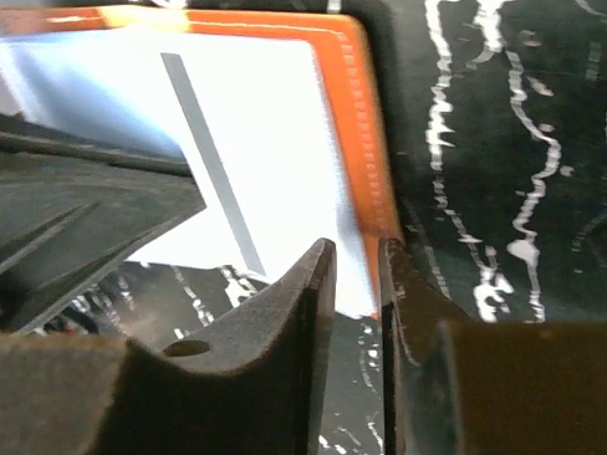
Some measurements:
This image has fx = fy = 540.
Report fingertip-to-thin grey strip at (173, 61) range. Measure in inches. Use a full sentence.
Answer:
The distance separating the thin grey strip at (173, 61) from the fingertips is 2.9 inches.
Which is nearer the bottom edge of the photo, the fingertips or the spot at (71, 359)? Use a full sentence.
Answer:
The spot at (71, 359) is nearer the bottom of the photo than the fingertips.
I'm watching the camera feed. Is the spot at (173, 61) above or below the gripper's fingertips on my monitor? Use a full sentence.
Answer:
In the 2D image, the spot at (173, 61) is above the gripper's fingertips.
